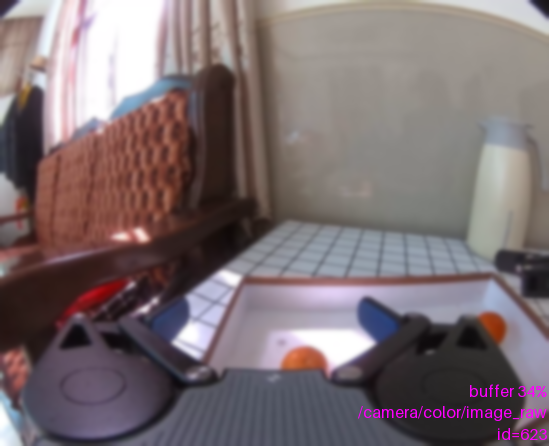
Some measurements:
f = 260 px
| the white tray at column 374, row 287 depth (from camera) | 10.7 inches |
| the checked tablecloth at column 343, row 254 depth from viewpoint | 17.6 inches |
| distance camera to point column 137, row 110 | 22.7 inches |
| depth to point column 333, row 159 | 22.7 inches |
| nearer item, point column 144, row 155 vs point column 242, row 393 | Point column 242, row 393 |
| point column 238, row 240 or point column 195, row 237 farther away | Point column 238, row 240 |
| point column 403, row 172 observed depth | 20.2 inches |
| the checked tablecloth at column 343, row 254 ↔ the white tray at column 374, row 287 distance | 7.0 inches |
